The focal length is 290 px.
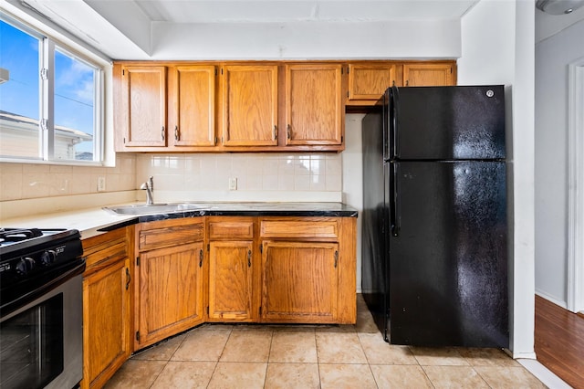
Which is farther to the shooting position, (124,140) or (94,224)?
(124,140)

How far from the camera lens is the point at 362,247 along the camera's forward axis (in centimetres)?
266

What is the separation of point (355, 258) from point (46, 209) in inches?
81.2

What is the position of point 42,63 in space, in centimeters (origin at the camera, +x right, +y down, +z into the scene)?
(-164, -86, 187)

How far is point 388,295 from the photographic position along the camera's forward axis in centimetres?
182

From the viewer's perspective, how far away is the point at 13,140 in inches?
65.6

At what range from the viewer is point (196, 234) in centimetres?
200

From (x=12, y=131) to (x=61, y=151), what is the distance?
353 mm

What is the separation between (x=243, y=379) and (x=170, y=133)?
1.88 meters

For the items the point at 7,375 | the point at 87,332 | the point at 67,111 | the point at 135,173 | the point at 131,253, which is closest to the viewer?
the point at 7,375

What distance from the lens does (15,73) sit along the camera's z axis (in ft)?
5.60

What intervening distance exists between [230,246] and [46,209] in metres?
1.17

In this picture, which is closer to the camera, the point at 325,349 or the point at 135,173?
the point at 325,349

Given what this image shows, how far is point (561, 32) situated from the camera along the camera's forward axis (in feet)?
8.32

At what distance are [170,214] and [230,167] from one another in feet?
3.14

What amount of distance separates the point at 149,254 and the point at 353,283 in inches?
54.5

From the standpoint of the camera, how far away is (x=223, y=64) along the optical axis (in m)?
2.35

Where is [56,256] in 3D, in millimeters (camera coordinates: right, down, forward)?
(-873, 228, 1056)

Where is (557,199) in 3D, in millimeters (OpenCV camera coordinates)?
(2387, 45, 2559)

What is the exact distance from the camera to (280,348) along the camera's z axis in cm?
187

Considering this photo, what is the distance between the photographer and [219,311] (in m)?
2.06

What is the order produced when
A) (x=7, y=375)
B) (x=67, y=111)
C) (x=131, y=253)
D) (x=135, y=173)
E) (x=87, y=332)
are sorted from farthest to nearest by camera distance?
(x=135, y=173) → (x=67, y=111) → (x=131, y=253) → (x=87, y=332) → (x=7, y=375)

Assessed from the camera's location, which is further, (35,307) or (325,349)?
(325,349)
